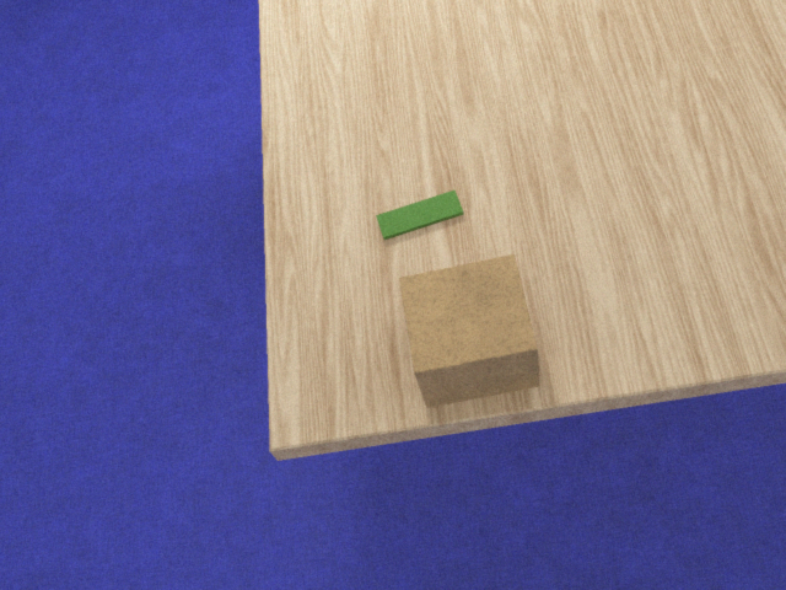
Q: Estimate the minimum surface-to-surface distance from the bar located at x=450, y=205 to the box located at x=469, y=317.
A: 9.7 cm
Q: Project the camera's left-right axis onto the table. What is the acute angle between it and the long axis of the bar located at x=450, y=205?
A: 15°
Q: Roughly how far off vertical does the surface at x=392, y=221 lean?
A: 90°
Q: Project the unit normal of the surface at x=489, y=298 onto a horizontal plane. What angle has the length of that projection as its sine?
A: 0°
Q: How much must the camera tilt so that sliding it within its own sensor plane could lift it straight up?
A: 59°
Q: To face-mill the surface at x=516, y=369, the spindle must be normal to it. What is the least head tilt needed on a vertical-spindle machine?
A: 90°
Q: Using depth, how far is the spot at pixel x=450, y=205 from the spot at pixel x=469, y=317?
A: 18.8 cm
